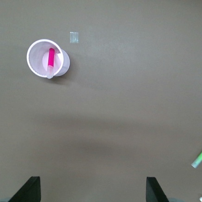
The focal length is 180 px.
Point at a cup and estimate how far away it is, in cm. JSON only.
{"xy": [37, 62], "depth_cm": 50.2}
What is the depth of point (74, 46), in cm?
52.6
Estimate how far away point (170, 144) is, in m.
0.583
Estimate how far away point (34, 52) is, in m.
0.473
